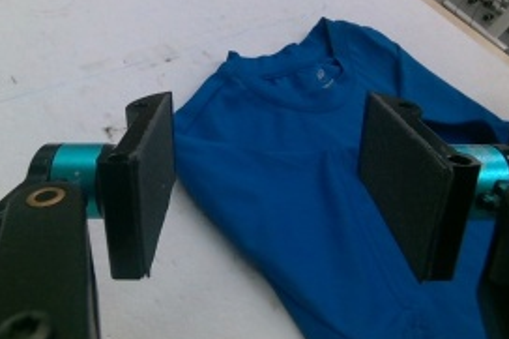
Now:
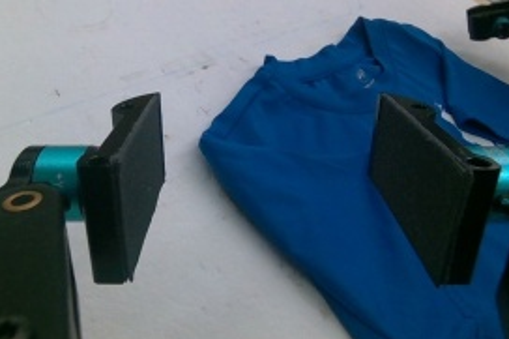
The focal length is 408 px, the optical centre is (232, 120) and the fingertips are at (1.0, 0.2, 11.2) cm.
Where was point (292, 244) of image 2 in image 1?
[247, 238]
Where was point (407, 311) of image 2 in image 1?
[351, 303]
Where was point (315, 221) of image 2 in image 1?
[269, 217]
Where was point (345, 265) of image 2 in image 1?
[296, 259]
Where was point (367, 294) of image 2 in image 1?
[315, 287]
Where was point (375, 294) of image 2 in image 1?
[322, 287]
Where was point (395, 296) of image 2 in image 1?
[341, 289]
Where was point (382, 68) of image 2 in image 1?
[341, 68]
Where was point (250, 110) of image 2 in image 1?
[211, 105]
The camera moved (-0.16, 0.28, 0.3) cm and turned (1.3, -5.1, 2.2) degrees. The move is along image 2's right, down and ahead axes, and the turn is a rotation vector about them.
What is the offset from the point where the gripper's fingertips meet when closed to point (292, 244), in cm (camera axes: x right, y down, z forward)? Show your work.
Same point in image 1: (247, 238)
Lens distortion: small
Without the rotation = (247, 238) rotated by (-1.3, 5.1, -2.2) degrees = (289, 248)
Shift in y = 248 - 244 = 4 px, too small to triangulate
Depth by eye ≈ 18.6 cm
Right of the camera = (x - centre x) * depth / focal length = (292 - 232) * 18.6 / 408 = 2.7 cm
Down from the camera = (y - centre y) * depth / focal length = (244 - 120) * 18.6 / 408 = 5.7 cm
Offset = (right, down, depth) - fingertips = (2.7, 5.7, 18.6) - (1.0, 0.2, 11.2) = (1.7, 5.5, 7.4) cm
Between the fingers? no
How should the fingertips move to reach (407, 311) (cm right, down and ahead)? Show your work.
Same point in image 1: (351, 303)
Lens distortion: small
Without the rotation = (351, 303) rotated by (-1.3, 5.1, -2.2) degrees = (401, 315)
Shift in x = 401 - 407 = -6 px, too small to triangulate
Depth by eye ≈ 18.2 cm
Right of the camera = (x - centre x) * depth / focal length = (407 - 232) * 18.2 / 408 = 7.8 cm
Down from the camera = (y - centre y) * depth / focal length = (311 - 120) * 18.2 / 408 = 8.5 cm
Offset = (right, down, depth) - fingertips = (7.8, 8.5, 18.2) - (1.0, 0.2, 11.2) = (6.8, 8.3, 7.0) cm
Between the fingers? no
